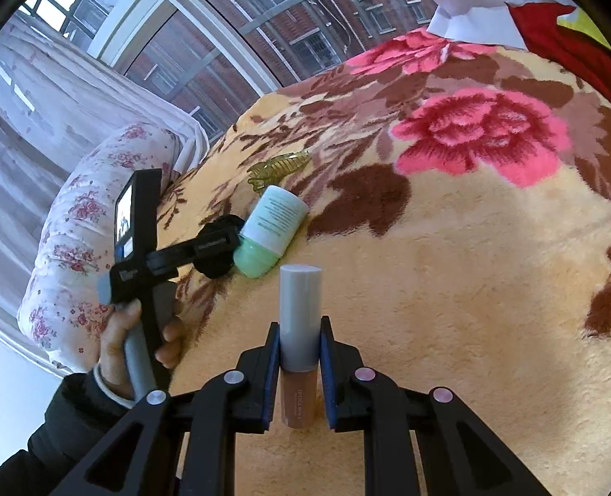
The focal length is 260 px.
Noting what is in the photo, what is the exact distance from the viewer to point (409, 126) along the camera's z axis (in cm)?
24.4

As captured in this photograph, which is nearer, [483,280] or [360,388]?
[360,388]

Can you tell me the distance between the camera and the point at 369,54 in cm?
40.9

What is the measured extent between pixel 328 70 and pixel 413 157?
0.409 meters

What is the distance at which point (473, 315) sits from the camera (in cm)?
11.1

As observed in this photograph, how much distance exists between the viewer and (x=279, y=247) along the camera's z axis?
233 mm

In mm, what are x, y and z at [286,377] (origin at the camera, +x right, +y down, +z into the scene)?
(-9, 59, 106)

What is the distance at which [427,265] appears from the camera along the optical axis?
155mm

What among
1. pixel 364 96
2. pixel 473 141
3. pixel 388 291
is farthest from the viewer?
pixel 364 96

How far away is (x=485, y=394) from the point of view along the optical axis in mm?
77

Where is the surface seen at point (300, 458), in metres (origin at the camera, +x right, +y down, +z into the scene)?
(-0.002, 0.109, 0.099)

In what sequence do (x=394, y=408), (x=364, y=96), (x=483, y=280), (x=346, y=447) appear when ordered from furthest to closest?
(x=364, y=96) → (x=483, y=280) → (x=346, y=447) → (x=394, y=408)

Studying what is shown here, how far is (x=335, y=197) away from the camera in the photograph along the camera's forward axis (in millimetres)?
249

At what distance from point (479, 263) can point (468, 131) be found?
149 mm

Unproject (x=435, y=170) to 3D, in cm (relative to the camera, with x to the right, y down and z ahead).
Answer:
(11.3, -6.9, 19.5)

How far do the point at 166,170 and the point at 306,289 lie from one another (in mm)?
678

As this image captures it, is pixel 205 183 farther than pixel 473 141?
Yes

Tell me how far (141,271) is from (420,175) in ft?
0.808

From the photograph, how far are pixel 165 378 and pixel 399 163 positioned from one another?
0.990ft

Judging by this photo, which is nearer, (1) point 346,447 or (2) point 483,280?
(1) point 346,447

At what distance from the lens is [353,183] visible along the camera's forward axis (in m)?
0.245

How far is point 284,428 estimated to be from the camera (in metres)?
0.116

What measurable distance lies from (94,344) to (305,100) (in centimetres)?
62.5
